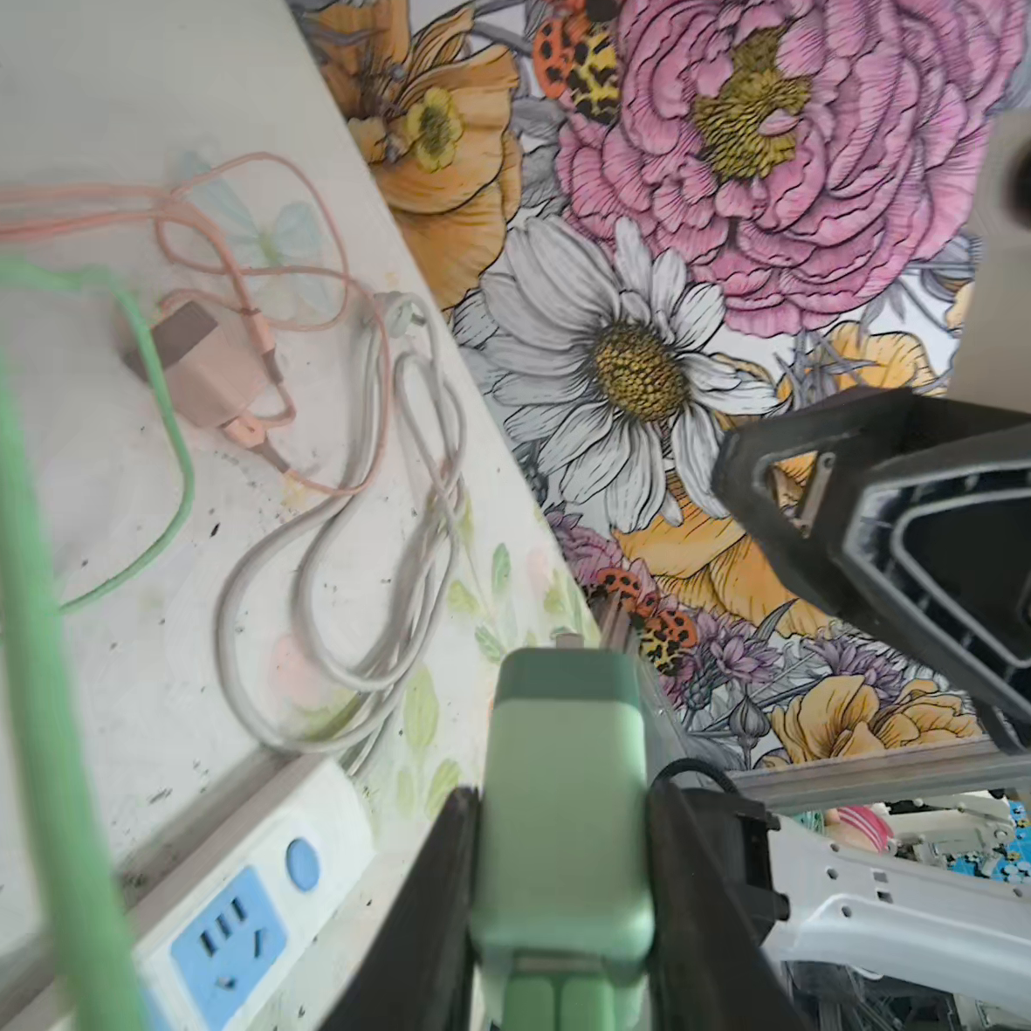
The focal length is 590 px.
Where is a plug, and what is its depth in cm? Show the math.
Pixel: (562, 800)
Opposite edges: (477, 839), (646, 839)
Size in the image = 646 - 477 = 169 px
Physical size ≈ 2.4 cm
Depth = focal length × physical size / size in the image = 590 × 2.4 / 169 = 8.4 cm
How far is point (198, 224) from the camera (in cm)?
32.4
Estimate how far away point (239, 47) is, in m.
0.410
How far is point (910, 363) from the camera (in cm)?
52.6
